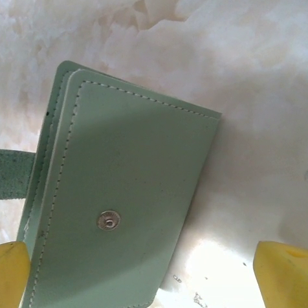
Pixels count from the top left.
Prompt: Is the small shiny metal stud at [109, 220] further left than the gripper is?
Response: yes

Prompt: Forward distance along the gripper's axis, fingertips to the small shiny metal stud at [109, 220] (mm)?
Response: roughly 11 millimetres

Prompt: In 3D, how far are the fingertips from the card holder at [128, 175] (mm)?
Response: roughly 29 millimetres

